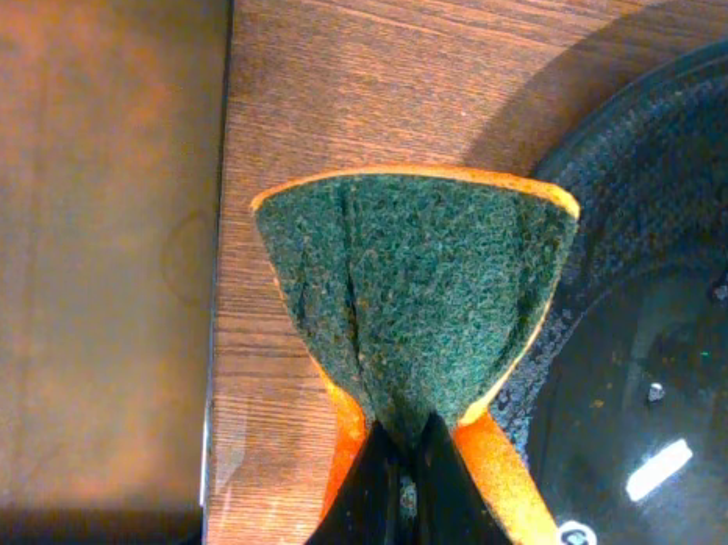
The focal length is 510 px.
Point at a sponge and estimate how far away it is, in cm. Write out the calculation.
Pixel: (417, 250)
Opposite edges: (306, 343), (556, 281)
Size in the image = √((556 − 306)² + (343 − 281)²) = 258 px
True size ≈ 4.7 cm
Depth = focal length × true size / size in the image = 510 × 4.7 / 258 = 9.3 cm
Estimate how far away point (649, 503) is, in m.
0.27
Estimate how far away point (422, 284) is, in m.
0.09
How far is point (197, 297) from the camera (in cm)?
22.2
